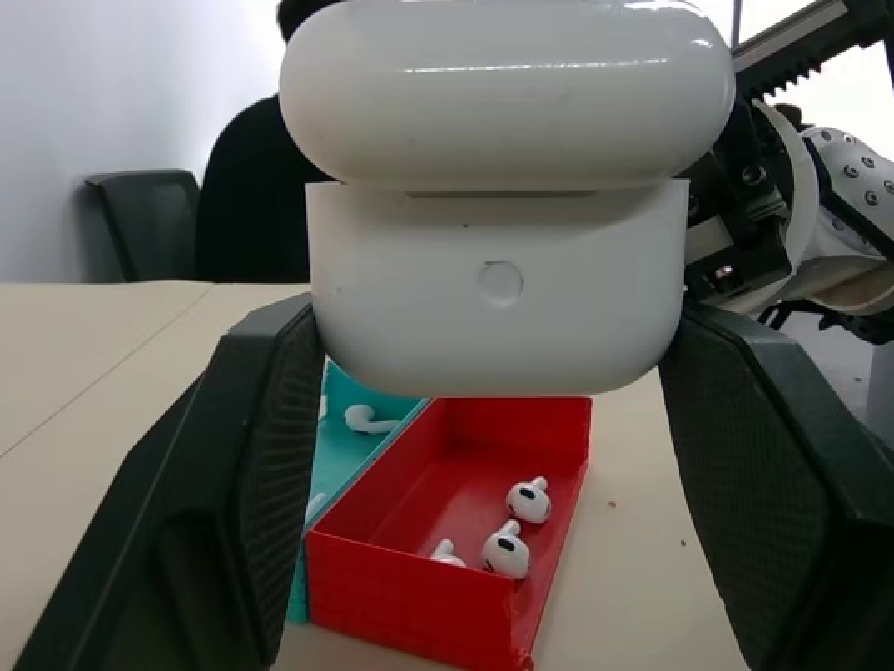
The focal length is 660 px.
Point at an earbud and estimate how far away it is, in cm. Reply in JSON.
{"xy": [530, 503], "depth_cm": 30.3}
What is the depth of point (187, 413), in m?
0.068
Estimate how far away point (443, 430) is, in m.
0.371
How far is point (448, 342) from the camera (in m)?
0.088
